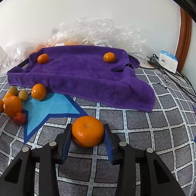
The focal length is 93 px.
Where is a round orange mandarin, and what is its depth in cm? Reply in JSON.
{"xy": [87, 130], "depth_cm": 9.7}
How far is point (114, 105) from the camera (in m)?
0.147
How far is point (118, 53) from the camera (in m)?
0.251
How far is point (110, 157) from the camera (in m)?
0.070
